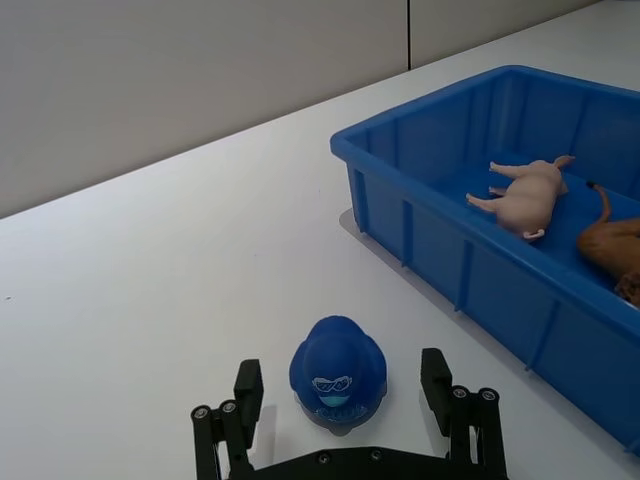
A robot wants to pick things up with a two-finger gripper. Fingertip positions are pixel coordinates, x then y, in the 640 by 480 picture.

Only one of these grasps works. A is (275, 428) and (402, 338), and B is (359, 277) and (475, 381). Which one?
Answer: A

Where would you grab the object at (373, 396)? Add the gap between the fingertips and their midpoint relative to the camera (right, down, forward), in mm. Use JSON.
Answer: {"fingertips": [[295, 333], [385, 425]], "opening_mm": 62, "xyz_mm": [6, 64, 179]}

